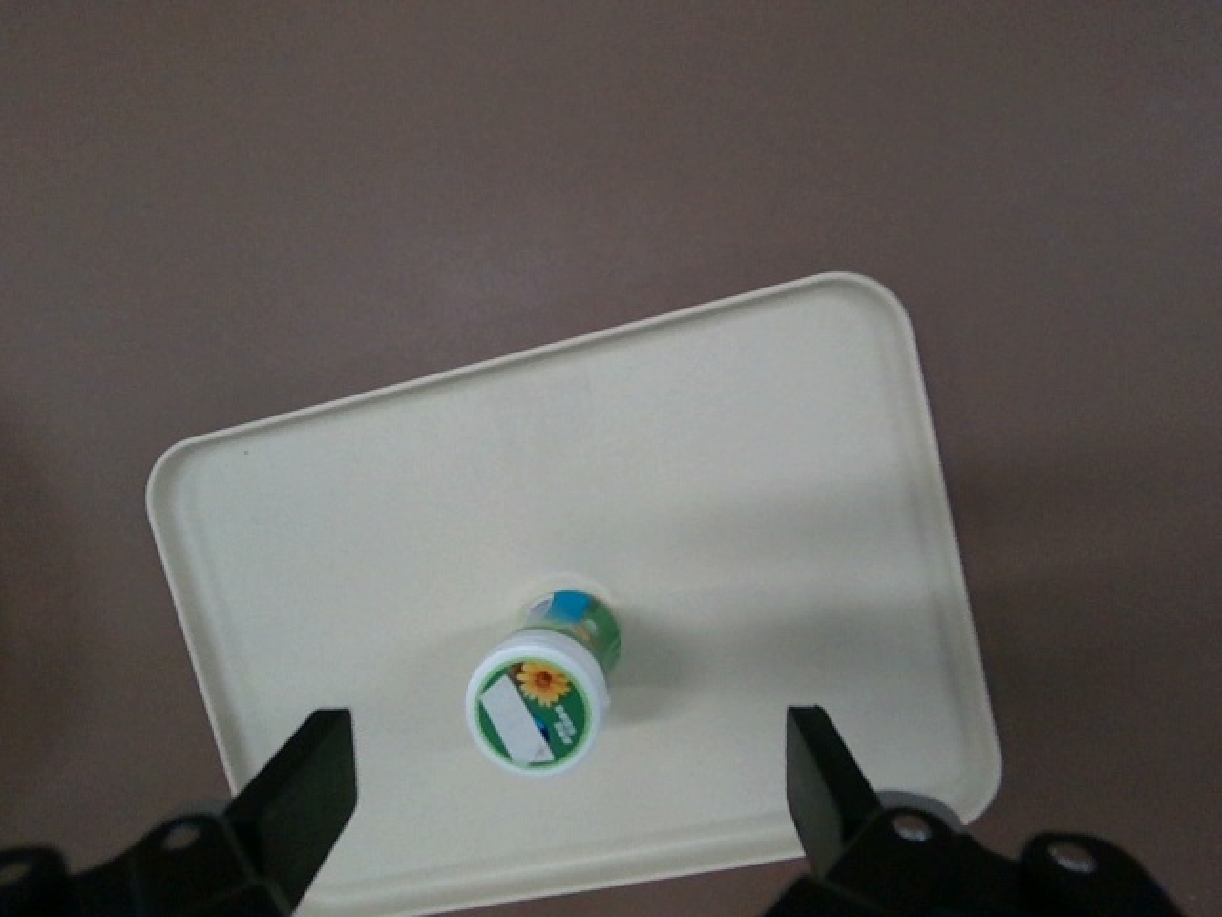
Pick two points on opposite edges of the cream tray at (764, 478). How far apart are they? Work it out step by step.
Real size: about 38.5 cm
Edge pixels: (203, 692), (955, 536)
Apparent size = sqrt((955 - 203)^2 + (692 - 536)^2) = 768 px
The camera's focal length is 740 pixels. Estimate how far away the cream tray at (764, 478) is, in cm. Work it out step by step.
Depth = focal length * real size / apparent size = 740 * 38.5 / 768 = 37.1 cm
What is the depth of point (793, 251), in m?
0.337
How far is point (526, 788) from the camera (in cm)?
37.7
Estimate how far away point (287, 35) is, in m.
0.352
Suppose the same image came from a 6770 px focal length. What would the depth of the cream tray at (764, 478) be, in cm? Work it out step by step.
Depth = focal length * real size / apparent size = 6770 * 38.5 / 768 = 339.4 cm
